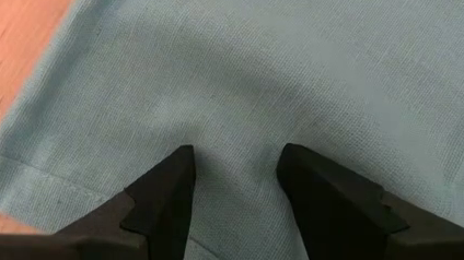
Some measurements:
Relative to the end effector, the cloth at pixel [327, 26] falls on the right.
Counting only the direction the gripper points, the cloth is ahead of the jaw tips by 11 mm.
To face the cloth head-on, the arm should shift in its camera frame up.
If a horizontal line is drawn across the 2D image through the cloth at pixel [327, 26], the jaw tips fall below it.
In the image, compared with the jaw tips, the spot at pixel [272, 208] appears lower.
